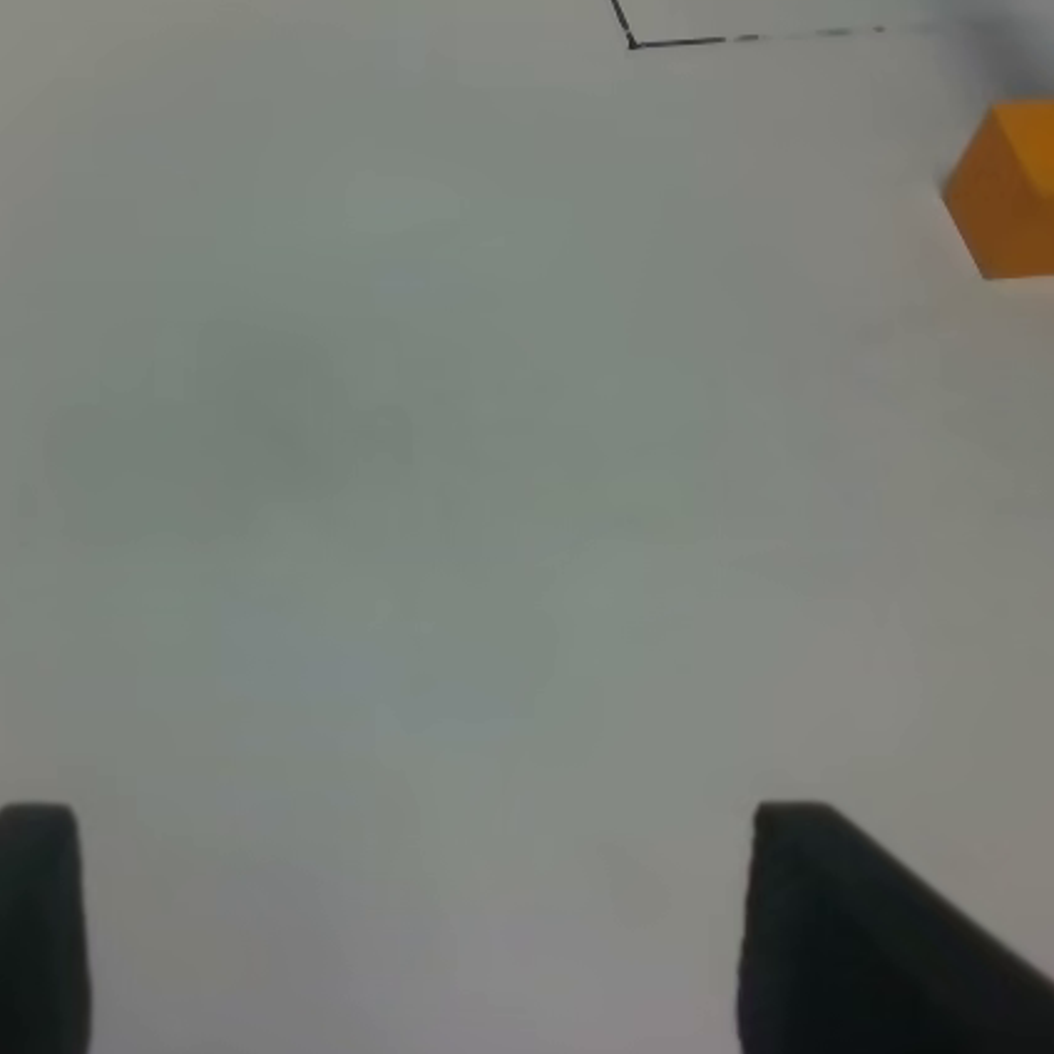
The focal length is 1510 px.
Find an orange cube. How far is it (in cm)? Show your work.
Location: (1047, 192)
Endpoints: (1050, 103), (1050, 274)
Size in the image = 274 − 103 = 171 px
Real size ≈ 5.3 cm
Depth = focal length × real size ÷ size in the image = 1510 × 5.3 ÷ 171 = 46.8 cm
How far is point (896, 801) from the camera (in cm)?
37.5
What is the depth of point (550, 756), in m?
0.38
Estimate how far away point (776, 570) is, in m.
0.41
